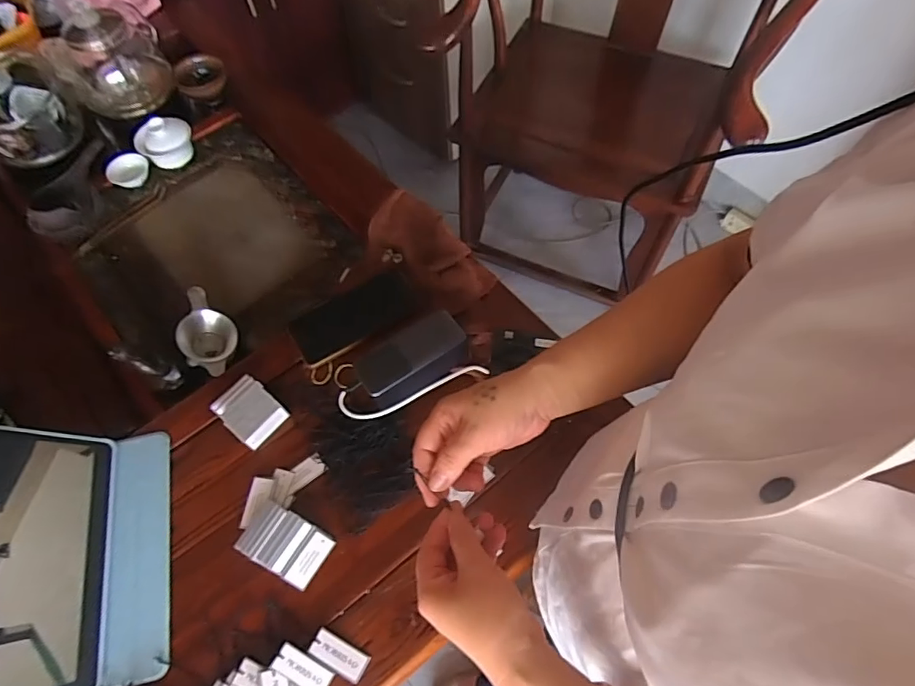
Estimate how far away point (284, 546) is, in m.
0.54
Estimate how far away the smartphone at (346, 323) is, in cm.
65.8
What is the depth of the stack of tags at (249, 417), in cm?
61.1
